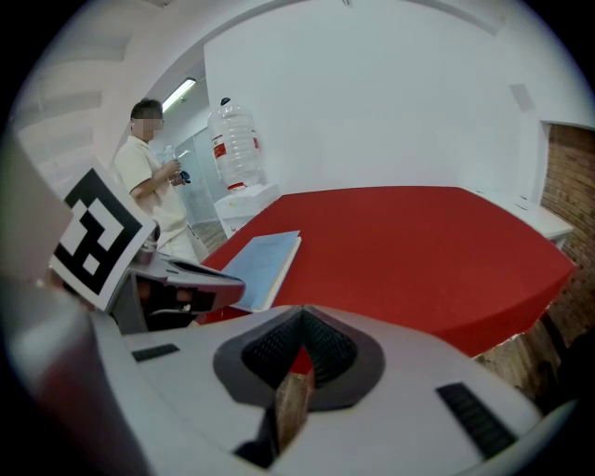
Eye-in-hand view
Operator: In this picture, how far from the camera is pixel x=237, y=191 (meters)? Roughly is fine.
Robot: 0.72
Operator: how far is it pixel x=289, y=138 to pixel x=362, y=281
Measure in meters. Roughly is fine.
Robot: 0.84
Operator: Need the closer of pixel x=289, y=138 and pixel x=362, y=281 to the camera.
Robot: pixel x=362, y=281
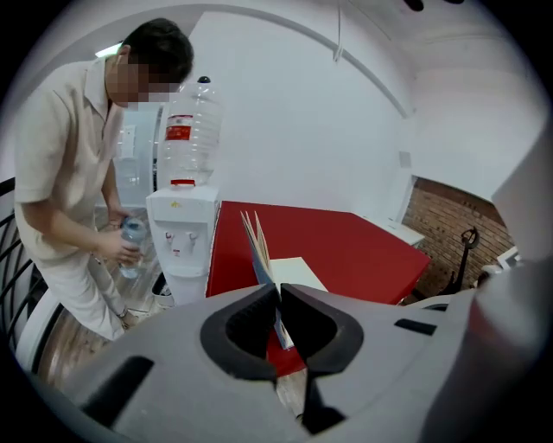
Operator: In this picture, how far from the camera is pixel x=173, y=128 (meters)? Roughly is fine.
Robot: 0.37
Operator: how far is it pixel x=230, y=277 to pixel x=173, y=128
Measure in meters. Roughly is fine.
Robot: 0.58
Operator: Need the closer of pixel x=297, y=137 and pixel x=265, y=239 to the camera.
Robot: pixel x=265, y=239
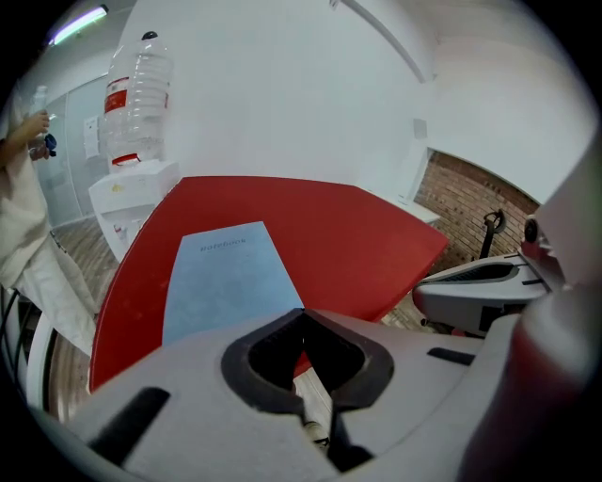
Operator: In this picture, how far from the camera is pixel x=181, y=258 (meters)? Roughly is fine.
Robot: 0.17
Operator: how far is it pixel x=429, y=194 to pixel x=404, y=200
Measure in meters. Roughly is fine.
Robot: 0.51
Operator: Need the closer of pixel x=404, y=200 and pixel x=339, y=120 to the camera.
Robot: pixel x=339, y=120
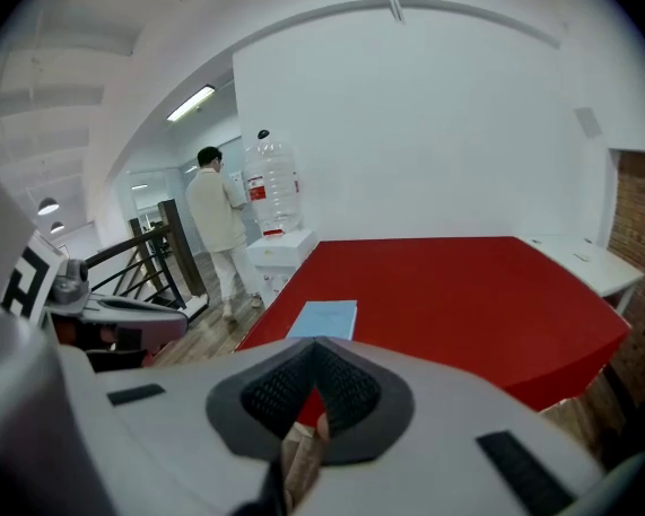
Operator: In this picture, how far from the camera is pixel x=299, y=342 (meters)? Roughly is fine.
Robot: 0.10
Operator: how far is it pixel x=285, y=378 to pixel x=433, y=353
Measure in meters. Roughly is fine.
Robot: 0.36
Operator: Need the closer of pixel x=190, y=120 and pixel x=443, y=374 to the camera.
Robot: pixel x=443, y=374
